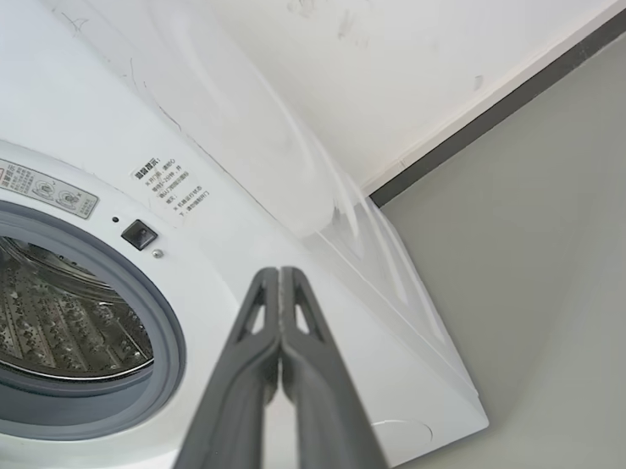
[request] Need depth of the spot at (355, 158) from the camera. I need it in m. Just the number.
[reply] 0.982
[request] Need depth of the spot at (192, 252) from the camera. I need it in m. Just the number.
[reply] 0.335
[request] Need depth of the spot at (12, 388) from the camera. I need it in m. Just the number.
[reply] 0.507
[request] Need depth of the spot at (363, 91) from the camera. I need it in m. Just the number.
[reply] 0.903
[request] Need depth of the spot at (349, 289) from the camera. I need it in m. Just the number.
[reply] 0.379
